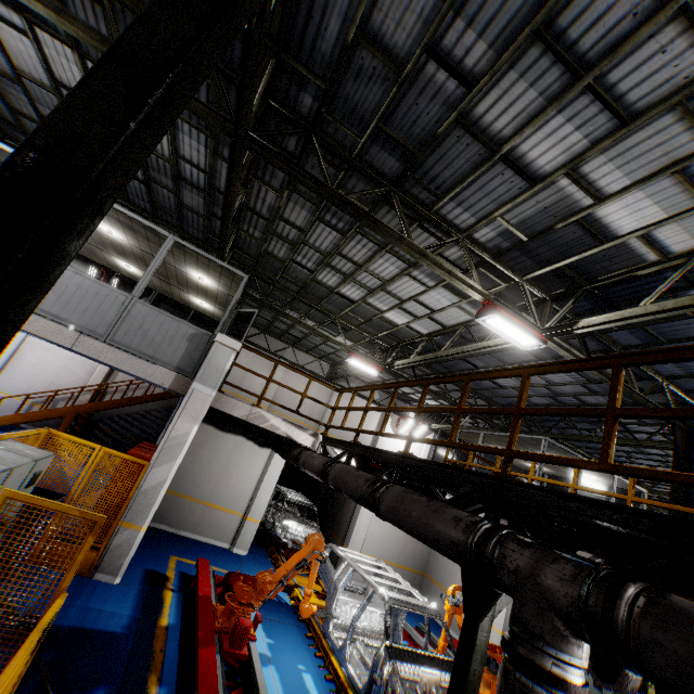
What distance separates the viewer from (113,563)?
22.6ft

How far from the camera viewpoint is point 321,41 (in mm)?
5211

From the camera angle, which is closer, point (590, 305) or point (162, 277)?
point (590, 305)

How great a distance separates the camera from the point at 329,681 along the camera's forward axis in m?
6.53

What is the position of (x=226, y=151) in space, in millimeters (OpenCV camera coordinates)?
(-2826, -4574, 8109)

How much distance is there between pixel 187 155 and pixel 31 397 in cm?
1456

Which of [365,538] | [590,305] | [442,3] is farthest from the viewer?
[365,538]

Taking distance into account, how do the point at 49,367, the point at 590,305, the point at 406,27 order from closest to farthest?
the point at 406,27 → the point at 590,305 → the point at 49,367

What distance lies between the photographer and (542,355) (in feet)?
37.1

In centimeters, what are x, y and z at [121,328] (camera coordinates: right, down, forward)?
(-508, -43, 784)

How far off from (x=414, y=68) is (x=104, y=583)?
34.5ft

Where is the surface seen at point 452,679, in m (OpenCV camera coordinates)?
(0.99, 3.10, 3.24)

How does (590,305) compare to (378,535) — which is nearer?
(590,305)

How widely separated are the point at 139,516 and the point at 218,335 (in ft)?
13.5

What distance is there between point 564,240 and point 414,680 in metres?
8.22

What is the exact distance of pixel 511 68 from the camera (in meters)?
4.65

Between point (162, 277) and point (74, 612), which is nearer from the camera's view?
point (74, 612)

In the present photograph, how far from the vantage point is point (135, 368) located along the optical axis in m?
7.79

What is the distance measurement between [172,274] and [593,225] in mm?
11148

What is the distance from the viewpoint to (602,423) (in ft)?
47.6

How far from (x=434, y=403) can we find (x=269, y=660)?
56.4ft

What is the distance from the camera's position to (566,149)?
531 cm

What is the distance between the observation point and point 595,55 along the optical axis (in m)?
4.22
